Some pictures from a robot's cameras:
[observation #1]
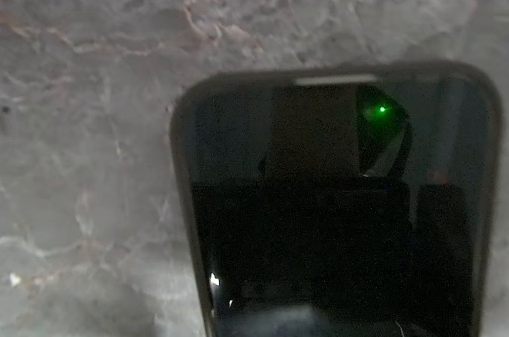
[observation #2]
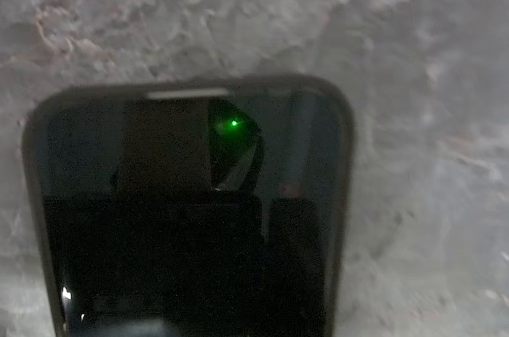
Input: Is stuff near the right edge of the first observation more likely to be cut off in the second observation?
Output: no
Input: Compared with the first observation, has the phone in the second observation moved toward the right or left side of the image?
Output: left
